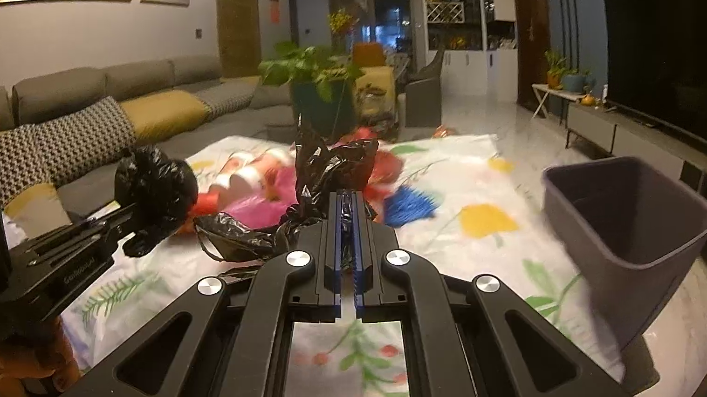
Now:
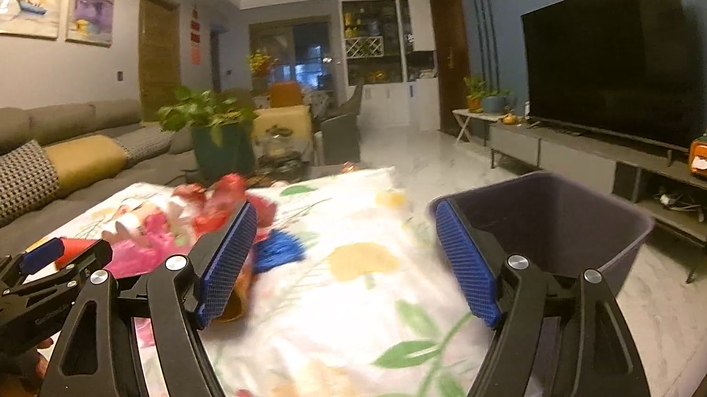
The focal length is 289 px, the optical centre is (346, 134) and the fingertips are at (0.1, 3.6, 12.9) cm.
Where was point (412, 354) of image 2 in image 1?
[539, 307]
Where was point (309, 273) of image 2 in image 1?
[444, 230]
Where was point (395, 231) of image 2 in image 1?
[511, 195]
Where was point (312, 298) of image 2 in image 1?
[452, 253]
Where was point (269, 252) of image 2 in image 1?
[399, 208]
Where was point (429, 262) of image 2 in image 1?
[542, 227]
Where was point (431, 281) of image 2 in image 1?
[548, 244]
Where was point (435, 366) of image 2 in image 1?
[555, 319]
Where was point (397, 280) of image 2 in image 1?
[521, 240]
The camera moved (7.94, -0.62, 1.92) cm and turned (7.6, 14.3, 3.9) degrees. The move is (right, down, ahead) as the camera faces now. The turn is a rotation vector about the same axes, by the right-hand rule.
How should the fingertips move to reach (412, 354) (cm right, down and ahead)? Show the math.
Same point in image 1: (539, 307)
Lens distortion: too large to triangulate
Estimated depth ≈ 16.8 cm
Right of the camera ≈ 5.0 cm
Down from the camera ≈ 16.8 cm
From the fingertips = (right, down, depth) − fingertips = (5.0, 16.8, 16.8) − (0.1, 3.6, 12.9) = (4.9, 13.2, 3.9) cm
Between the fingers? no
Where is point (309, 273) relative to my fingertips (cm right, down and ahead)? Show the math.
Same point in image 1: (444, 230)
Lens distortion: too large to triangulate
Estimated depth ≈ 26.9 cm
Right of the camera ≈ -3.8 cm
Down from the camera ≈ 14.3 cm
From the fingertips = (right, down, depth) − fingertips = (-3.8, 14.3, 26.9) − (0.1, 3.6, 12.9) = (-3.9, 10.7, 14.0) cm
Between the fingers? no
